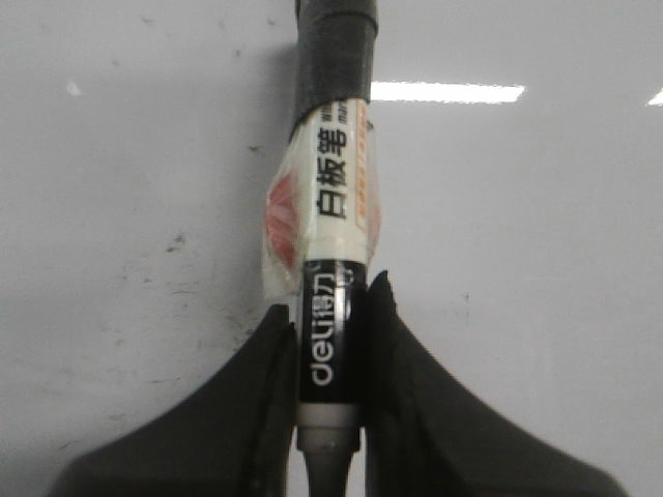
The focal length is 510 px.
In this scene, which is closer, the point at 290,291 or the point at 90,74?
the point at 290,291

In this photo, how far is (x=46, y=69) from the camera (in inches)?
6.22

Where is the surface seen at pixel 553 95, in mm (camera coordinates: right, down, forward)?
(72, -42, 168)

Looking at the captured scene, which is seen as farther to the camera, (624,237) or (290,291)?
(624,237)

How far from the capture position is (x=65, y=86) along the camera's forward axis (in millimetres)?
159

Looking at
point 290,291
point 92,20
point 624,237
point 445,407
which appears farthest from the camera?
point 624,237

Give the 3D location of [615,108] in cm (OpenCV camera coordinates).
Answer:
(9.4, -3.9, 16.9)

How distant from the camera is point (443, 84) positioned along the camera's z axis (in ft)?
0.542

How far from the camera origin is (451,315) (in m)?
0.181

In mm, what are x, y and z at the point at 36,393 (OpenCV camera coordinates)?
(-103, 59, 179)

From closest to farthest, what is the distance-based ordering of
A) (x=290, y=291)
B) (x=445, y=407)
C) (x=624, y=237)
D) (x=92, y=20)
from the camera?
1. (x=445, y=407)
2. (x=290, y=291)
3. (x=92, y=20)
4. (x=624, y=237)

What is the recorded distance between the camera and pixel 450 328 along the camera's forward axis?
0.182m

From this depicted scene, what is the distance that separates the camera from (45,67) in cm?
15.8

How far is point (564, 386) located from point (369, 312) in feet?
0.376

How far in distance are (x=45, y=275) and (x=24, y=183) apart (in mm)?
31

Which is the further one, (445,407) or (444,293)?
(444,293)

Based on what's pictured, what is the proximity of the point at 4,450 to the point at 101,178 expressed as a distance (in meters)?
0.106

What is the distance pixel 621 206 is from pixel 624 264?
21 millimetres

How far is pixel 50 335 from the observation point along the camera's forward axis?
175 mm

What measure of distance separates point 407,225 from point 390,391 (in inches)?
3.56

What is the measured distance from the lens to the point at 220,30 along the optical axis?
0.520ft

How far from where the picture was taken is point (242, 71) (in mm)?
161

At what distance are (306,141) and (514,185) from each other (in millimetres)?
85
